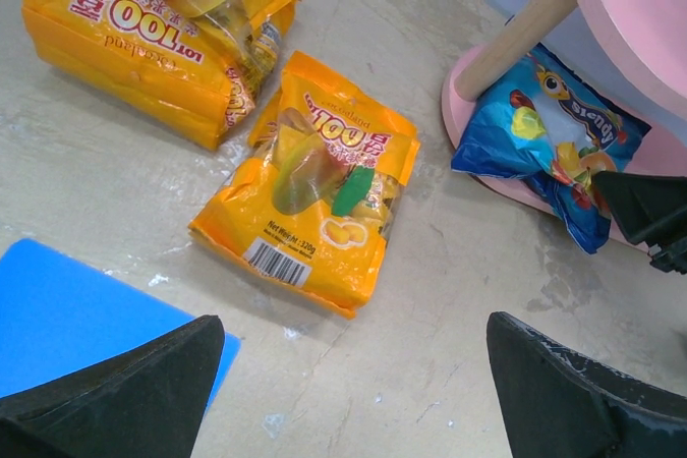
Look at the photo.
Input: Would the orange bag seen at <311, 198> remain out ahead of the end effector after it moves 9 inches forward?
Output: No
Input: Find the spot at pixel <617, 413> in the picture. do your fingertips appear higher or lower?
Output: Higher
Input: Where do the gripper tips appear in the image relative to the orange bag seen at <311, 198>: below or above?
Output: Below
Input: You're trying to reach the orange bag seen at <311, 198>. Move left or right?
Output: Left
